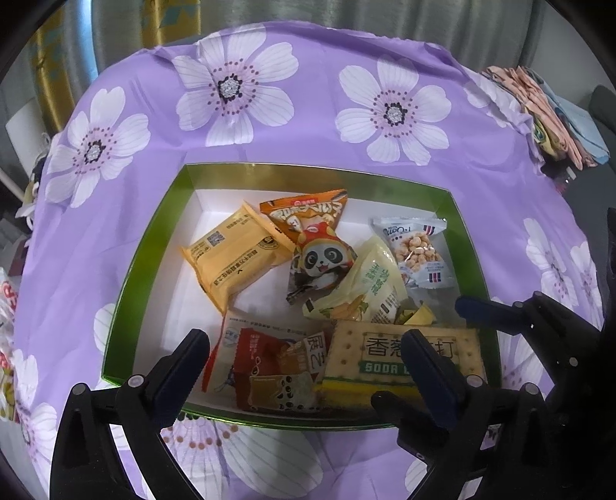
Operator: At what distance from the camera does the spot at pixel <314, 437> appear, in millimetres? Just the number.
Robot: 148
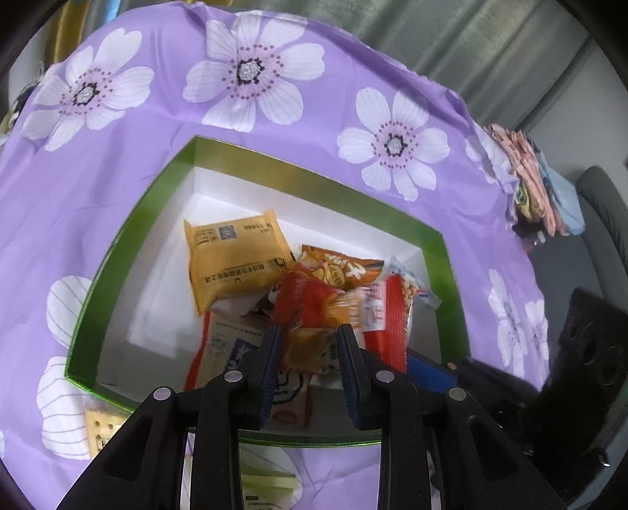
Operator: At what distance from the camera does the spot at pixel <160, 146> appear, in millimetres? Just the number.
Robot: 230
